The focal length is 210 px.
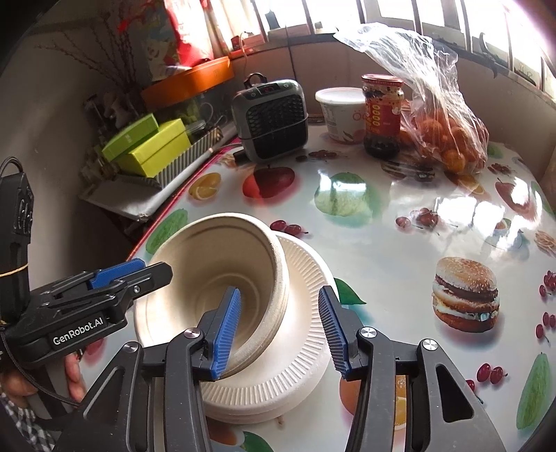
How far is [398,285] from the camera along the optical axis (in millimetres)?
177

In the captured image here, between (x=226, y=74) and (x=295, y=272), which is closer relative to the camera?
(x=295, y=272)

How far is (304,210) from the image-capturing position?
267 mm

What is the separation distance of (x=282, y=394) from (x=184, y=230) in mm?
156

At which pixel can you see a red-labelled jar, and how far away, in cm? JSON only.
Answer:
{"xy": [382, 115], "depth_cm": 25.1}

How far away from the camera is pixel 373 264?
198mm

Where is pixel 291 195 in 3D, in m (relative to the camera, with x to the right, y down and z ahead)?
(0.018, -0.055, 0.290)

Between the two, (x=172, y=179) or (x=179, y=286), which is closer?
(x=179, y=286)

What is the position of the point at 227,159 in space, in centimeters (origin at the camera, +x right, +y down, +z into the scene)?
(-10.1, -15.4, 40.2)

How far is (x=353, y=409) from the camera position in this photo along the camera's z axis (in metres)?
0.119

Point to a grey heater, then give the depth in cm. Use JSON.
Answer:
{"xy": [271, 118], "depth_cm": 28.9}

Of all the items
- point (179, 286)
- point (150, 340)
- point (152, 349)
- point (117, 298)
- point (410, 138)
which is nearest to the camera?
point (152, 349)

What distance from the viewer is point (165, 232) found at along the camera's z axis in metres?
0.305

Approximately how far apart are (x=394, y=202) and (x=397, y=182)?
45 millimetres

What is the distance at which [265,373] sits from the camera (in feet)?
0.452

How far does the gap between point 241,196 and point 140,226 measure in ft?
2.449

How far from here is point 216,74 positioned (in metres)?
0.448

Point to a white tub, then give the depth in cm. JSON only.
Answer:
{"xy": [342, 111], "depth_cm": 30.5}

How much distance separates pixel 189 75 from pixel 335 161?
1.426 ft
